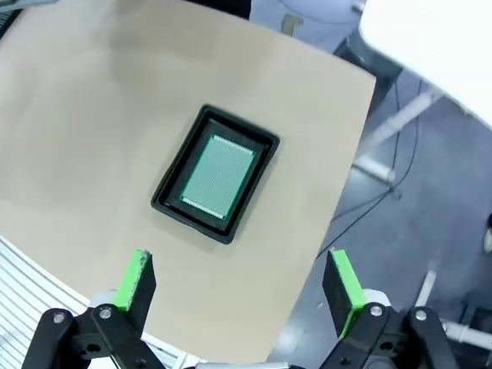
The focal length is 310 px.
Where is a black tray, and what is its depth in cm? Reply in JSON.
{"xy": [252, 145], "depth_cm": 50.4}
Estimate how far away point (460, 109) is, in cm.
150.6
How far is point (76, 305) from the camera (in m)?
0.582
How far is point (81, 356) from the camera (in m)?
0.083
